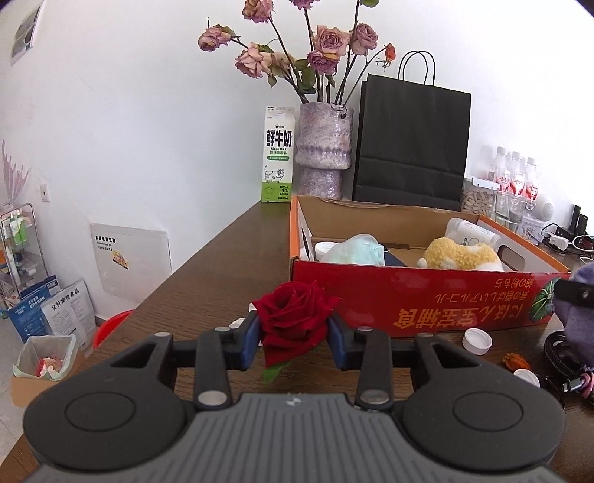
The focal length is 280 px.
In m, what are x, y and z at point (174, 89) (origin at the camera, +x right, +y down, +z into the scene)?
(-0.364, -0.481, 0.683)

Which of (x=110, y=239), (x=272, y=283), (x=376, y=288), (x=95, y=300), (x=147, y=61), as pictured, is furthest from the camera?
(x=95, y=300)

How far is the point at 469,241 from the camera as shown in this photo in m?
0.340

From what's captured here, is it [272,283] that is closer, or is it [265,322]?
[265,322]

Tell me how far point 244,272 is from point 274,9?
72.1cm

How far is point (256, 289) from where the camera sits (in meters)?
0.292

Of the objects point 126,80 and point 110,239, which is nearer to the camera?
point 126,80

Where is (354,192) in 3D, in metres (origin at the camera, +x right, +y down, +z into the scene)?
(0.136, -0.129, 0.619)

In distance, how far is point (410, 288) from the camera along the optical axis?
0.650ft

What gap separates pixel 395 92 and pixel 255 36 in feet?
1.352

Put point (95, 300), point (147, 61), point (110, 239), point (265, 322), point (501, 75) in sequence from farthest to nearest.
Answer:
point (95, 300), point (110, 239), point (147, 61), point (501, 75), point (265, 322)

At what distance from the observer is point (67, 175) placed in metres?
0.860

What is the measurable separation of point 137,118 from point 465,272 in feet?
3.143

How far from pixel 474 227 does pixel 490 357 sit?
0.216 m

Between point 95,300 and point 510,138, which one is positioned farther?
point 95,300

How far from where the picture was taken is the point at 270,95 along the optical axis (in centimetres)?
65.8

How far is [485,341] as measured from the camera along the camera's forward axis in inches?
7.84

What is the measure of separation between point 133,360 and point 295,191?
2.048 ft

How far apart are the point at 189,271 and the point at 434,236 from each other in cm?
37.6

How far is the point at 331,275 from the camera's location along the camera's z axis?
0.196 m

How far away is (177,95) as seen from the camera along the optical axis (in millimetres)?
690

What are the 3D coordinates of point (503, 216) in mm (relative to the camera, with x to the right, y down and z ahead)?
(501, -77, 527)

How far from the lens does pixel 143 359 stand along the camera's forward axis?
0.080 metres
